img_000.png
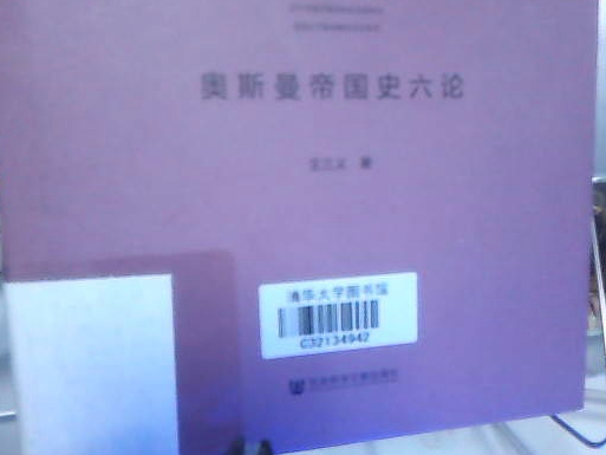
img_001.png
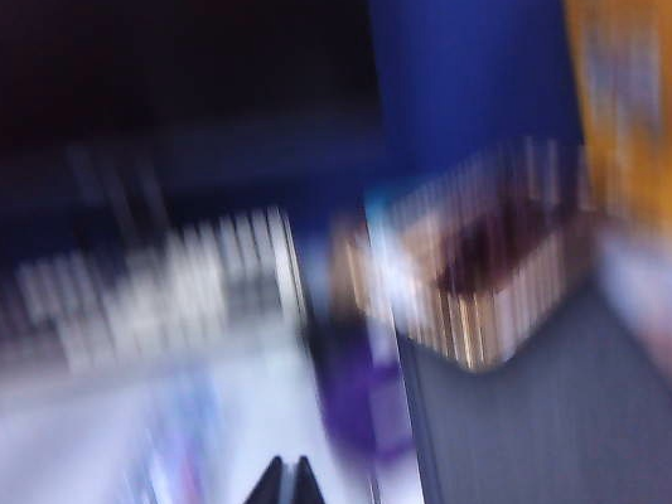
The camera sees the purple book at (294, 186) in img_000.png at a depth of 5.0 inches.
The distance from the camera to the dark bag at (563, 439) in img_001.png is 13.6 inches.
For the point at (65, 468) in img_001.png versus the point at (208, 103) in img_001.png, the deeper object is the point at (208, 103) in img_001.png.
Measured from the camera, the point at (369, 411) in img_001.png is 17.1 inches away.
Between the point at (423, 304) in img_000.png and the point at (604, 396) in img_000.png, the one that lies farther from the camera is the point at (604, 396) in img_000.png.
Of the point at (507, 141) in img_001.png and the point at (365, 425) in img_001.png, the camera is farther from the point at (507, 141) in img_001.png.
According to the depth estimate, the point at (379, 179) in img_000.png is 5.2 inches from the camera.
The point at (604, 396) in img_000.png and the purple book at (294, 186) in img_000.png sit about 8.9 inches from each other.
